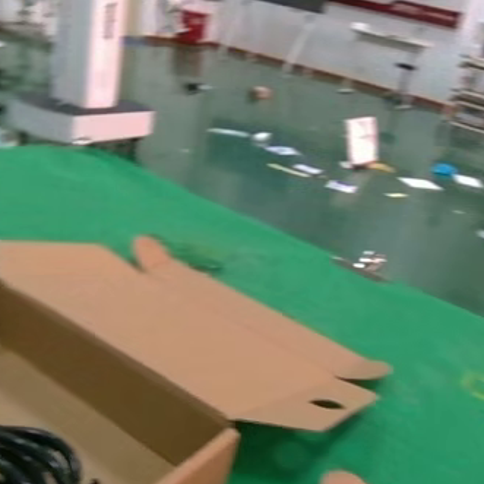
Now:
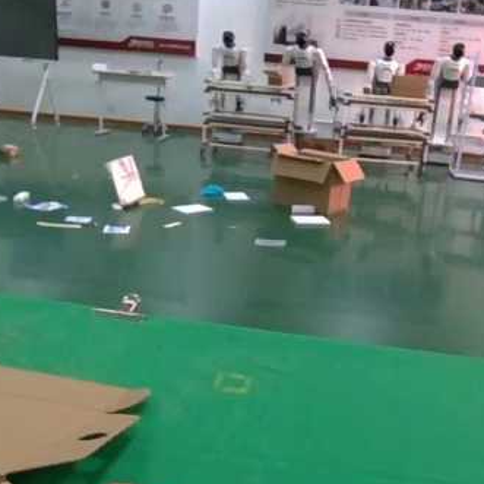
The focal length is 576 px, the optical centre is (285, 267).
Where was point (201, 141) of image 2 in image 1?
[440, 117]
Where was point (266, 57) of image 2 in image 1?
out of view
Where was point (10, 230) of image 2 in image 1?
[243, 165]
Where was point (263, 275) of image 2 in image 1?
[478, 271]
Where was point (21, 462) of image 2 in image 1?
[250, 411]
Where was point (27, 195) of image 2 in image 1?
[266, 136]
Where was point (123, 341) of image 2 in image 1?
[360, 301]
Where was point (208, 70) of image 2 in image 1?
[467, 45]
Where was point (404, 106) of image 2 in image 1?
out of view
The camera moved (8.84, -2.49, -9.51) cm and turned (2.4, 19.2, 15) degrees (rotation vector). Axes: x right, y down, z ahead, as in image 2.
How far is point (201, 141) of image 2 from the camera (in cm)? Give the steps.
Same point in image 1: (440, 117)
Lens distortion: small
With the camera's turn undone = (440, 117) rotated by (-2.4, -19.2, -15) degrees = (206, 136)
Disparity in x = 206 - 201 = 5 px, too small to triangulate
Depth ~ 646.4 cm
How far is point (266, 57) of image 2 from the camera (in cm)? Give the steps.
Same point in image 1: out of view, so can't triangulate
Depth ~ 597.7 cm
